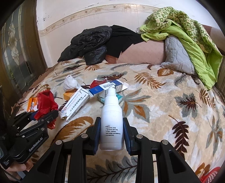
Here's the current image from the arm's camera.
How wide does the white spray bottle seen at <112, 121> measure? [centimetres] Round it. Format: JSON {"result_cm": 3}
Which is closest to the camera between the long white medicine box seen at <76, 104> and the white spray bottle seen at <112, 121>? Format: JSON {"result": "white spray bottle"}
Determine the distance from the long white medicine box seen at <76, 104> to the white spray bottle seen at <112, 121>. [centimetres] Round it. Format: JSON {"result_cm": 18}
